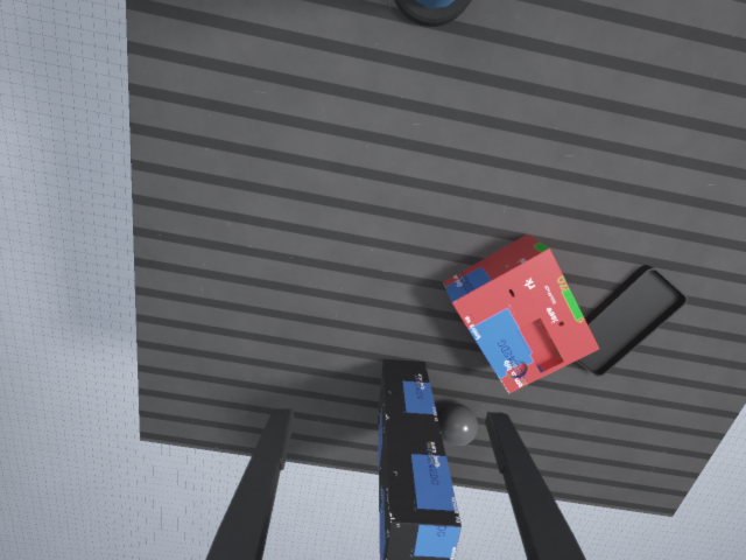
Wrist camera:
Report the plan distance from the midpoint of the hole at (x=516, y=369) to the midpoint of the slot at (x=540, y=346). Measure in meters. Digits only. 0.041
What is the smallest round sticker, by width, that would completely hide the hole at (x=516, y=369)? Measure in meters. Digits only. 0.027
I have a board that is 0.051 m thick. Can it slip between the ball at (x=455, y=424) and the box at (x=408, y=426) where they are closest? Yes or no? No
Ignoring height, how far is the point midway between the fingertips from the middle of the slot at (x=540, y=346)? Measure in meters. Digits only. 0.242
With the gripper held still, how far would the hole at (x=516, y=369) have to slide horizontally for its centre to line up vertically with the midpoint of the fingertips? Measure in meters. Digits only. 0.245
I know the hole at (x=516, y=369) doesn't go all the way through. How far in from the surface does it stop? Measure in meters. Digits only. 0.007
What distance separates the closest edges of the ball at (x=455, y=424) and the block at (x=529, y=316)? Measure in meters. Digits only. 0.067
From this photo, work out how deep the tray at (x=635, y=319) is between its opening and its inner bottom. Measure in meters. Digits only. 0.012
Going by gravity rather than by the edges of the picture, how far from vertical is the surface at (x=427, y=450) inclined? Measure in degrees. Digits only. 0
